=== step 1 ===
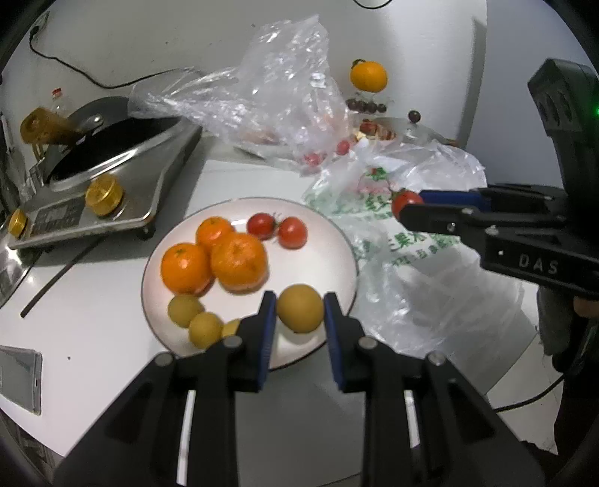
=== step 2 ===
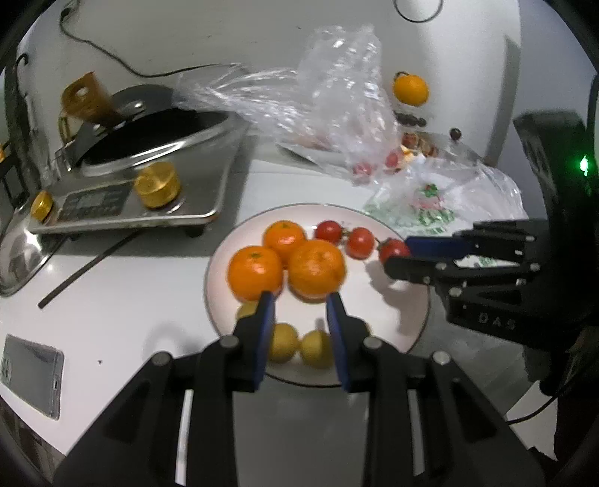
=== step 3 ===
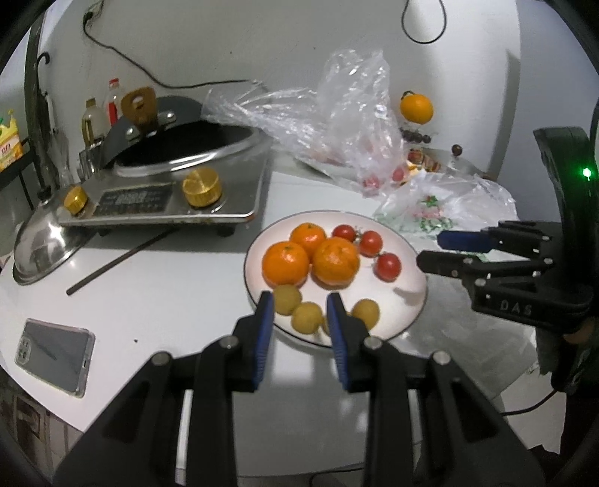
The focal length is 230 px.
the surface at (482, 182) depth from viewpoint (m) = 0.308
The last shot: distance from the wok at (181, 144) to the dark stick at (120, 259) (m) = 0.191
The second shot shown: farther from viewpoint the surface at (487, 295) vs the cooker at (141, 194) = cooker at (141, 194)
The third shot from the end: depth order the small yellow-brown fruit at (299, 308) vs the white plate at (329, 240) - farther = white plate
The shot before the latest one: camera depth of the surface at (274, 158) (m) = 0.406
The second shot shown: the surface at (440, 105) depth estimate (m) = 0.559
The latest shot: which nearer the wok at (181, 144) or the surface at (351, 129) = wok at (181, 144)
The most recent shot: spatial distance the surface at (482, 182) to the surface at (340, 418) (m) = 0.428
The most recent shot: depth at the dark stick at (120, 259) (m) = 0.241
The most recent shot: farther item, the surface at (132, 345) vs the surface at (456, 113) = surface at (456, 113)
